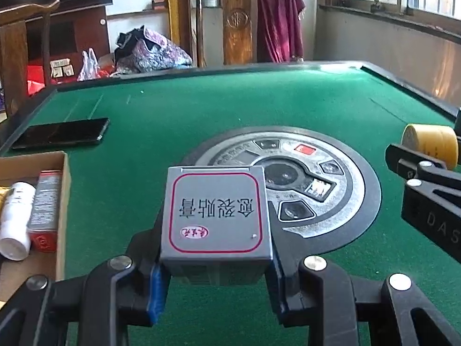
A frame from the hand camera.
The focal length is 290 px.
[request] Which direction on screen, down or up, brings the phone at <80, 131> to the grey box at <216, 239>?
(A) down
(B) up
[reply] A
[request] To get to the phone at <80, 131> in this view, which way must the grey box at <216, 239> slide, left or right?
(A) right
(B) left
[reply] B
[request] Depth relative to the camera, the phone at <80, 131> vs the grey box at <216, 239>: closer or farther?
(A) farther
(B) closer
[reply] A
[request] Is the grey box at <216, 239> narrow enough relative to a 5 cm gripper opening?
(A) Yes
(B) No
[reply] A
